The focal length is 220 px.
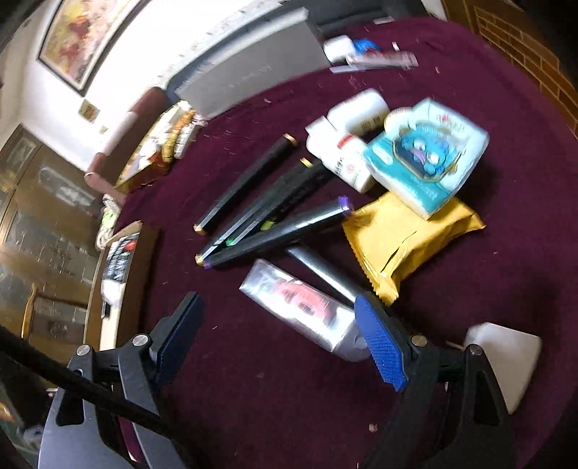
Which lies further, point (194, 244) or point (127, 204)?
point (127, 204)

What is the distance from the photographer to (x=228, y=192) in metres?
0.232

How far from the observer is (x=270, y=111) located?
0.961ft

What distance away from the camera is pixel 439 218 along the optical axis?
99 mm

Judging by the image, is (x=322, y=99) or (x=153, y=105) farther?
(x=153, y=105)

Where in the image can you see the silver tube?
(322,271)

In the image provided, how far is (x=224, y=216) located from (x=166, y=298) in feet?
0.408

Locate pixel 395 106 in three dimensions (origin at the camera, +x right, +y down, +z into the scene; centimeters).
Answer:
(12.3, -13.7, 17.9)

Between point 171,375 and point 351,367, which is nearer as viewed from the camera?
point 171,375

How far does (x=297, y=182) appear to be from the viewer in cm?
18.6

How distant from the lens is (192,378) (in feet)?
0.565

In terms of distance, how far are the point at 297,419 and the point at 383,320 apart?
0.101 metres

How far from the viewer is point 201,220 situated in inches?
9.22

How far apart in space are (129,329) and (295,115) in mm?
355

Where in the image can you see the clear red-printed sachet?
(300, 307)

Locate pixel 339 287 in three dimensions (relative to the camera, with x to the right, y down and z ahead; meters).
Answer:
(0.038, 0.031, 0.133)

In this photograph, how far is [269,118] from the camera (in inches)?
11.22

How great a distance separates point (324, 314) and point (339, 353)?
2.6cm

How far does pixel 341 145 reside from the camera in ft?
0.494
